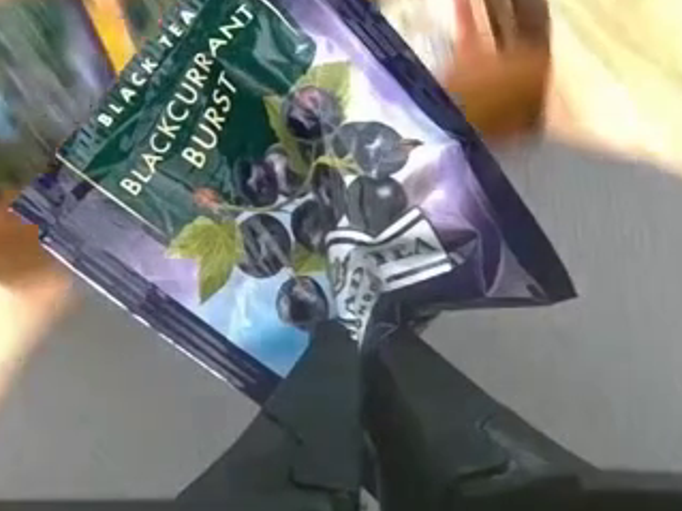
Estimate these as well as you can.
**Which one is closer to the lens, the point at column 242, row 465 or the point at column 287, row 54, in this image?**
the point at column 242, row 465

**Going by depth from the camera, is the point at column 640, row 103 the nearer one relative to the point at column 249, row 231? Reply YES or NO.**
NO

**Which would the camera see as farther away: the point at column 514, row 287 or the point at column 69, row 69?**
the point at column 69, row 69

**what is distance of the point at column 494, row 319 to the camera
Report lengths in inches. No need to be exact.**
10 inches

